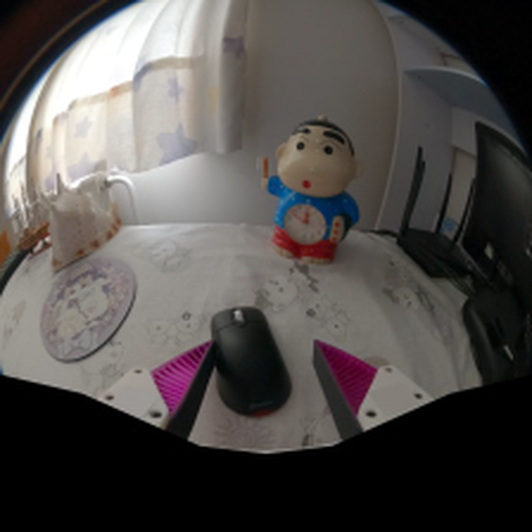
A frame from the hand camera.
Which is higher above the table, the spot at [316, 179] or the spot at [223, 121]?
The spot at [223, 121].
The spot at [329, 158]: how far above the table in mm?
168 mm.
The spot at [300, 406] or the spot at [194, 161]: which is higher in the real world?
The spot at [194, 161].
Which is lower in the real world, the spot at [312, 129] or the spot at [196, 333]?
The spot at [196, 333].
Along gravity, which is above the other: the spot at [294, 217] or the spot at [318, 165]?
The spot at [318, 165].
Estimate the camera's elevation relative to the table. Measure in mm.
201 mm.
